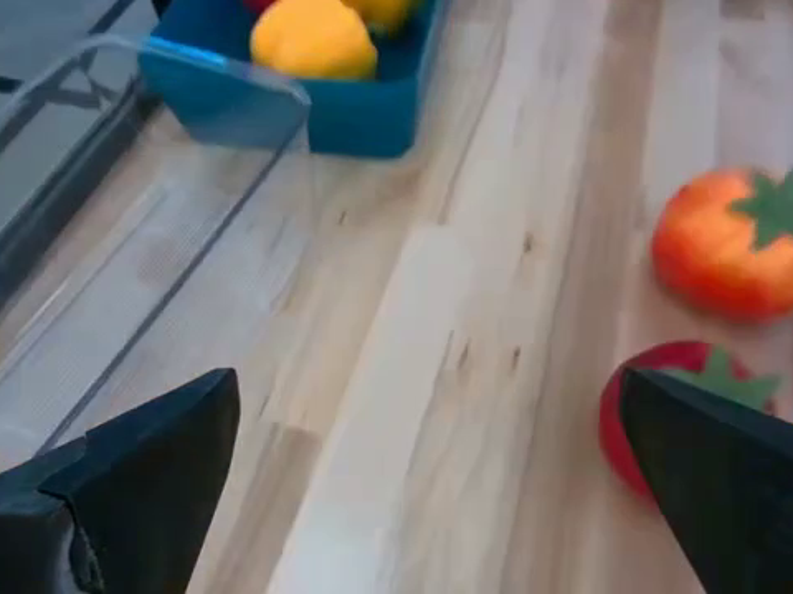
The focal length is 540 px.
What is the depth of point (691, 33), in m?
0.414
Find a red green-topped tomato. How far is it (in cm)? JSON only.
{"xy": [693, 360], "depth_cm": 21.6}
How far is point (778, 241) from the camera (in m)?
0.246
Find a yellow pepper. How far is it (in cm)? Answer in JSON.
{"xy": [311, 42], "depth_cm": 33.7}
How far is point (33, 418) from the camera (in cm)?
29.1
